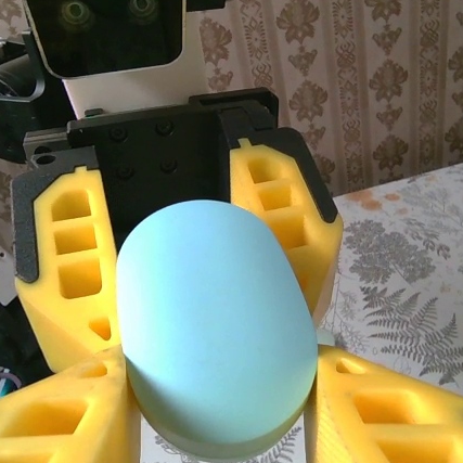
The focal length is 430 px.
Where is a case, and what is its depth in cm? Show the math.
Position in the image: (213, 275)
Edges: (126, 359), (305, 300)
Span in the image = √((305 - 126)² + (359 - 300)²) = 188 px
True span ≈ 3.9 cm
Depth = focal length · true span / span in the image = 430 · 3.9 / 188 = 8.9 cm
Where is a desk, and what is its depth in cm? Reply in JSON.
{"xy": [451, 265], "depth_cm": 54.4}
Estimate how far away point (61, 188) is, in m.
0.124
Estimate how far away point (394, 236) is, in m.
0.615
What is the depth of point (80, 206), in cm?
12.6
